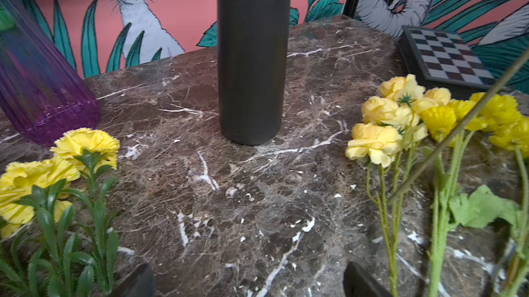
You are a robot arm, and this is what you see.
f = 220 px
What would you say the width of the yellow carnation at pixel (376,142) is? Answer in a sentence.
The span of the yellow carnation at pixel (376,142) from edge to edge is 6.0 centimetres.

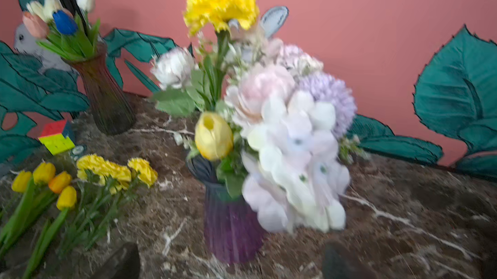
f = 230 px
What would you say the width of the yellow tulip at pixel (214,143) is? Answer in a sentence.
The span of the yellow tulip at pixel (214,143) from edge to edge is 3.1 centimetres.

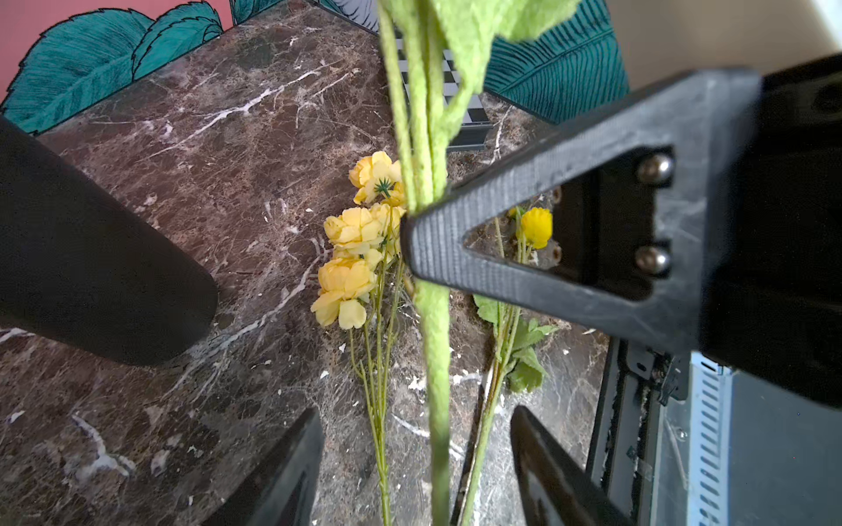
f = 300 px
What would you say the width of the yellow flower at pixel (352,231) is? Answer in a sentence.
The span of the yellow flower at pixel (352,231) from edge to edge is 4.8 centimetres.

